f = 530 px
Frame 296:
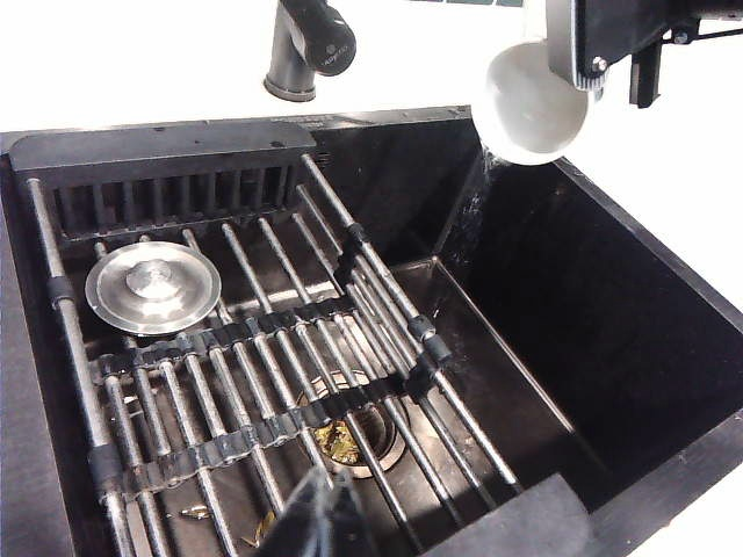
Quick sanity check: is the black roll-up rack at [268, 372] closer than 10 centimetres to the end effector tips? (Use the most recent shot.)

no

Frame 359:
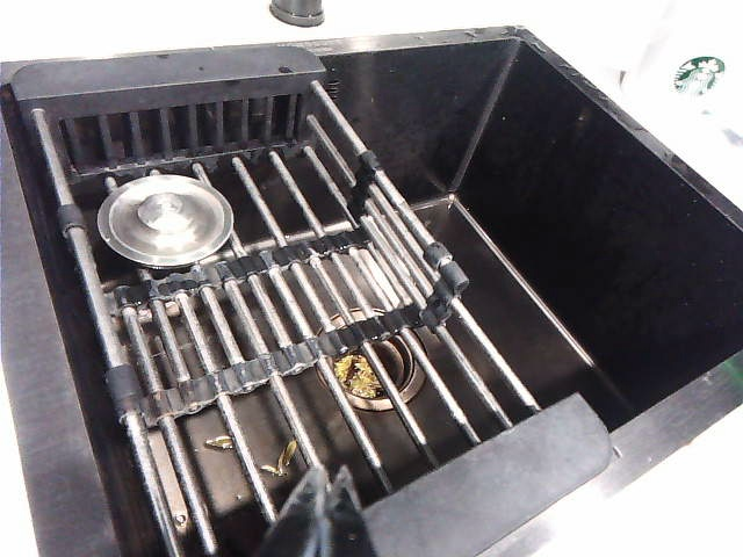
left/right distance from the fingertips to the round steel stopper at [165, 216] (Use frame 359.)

14.0 centimetres left

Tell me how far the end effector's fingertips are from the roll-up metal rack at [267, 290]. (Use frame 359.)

around 28.5 centimetres

